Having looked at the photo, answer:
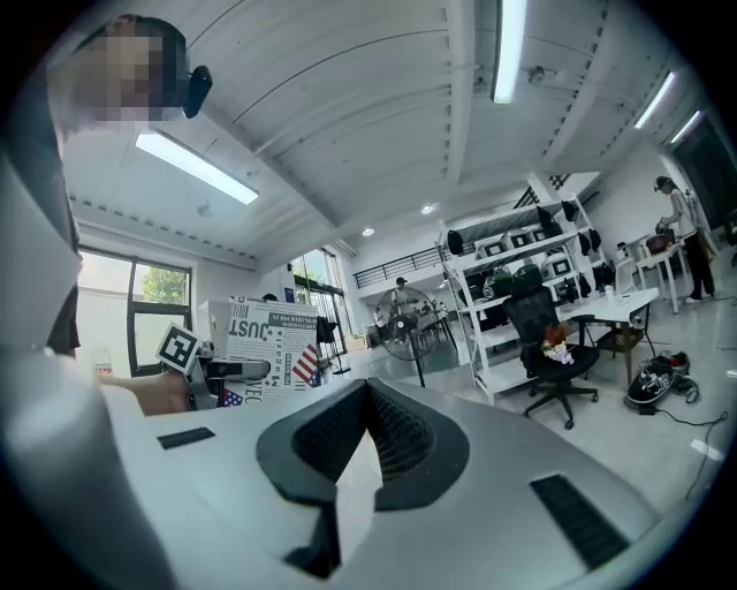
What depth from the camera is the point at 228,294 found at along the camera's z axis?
255.8 centimetres

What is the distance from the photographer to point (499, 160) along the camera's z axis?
72.38 inches

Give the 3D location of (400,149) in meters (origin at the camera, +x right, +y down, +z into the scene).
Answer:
(0.408, -1.679, 1.673)

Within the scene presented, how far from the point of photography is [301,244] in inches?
114.29

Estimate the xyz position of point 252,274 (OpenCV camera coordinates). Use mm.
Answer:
(-2300, -364, 3184)

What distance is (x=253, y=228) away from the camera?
7.746 ft

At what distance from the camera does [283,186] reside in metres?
1.635

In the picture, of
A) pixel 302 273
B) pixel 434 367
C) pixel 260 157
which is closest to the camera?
pixel 260 157

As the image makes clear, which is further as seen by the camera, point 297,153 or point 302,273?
point 302,273

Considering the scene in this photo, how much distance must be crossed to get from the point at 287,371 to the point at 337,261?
6.781 m

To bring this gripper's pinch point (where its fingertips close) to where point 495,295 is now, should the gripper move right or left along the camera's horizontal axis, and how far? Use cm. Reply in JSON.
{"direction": "right", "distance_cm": 134.3}

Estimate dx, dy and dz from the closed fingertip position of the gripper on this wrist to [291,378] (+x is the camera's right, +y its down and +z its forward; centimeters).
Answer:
(-13.4, 11.3, 19.4)

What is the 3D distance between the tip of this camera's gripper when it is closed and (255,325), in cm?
28.2

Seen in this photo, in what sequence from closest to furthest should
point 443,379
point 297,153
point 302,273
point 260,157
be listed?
point 260,157, point 297,153, point 443,379, point 302,273

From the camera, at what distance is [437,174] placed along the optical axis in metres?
2.147

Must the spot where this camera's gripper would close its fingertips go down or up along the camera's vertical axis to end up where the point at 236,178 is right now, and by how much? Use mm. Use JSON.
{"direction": "up", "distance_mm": 1074}

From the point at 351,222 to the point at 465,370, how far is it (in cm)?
269.5

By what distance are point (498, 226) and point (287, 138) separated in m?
2.492

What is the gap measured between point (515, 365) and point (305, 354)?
240.3 centimetres

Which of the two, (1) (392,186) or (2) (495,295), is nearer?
(2) (495,295)

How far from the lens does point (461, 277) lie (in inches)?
62.71

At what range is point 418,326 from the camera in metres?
1.781

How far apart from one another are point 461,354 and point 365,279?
5230 millimetres

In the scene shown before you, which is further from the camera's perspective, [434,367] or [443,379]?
[434,367]

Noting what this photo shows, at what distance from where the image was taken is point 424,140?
156.6cm

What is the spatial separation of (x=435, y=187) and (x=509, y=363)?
2.638m

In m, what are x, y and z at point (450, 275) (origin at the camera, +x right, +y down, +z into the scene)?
(1.127, -0.219, 2.145)
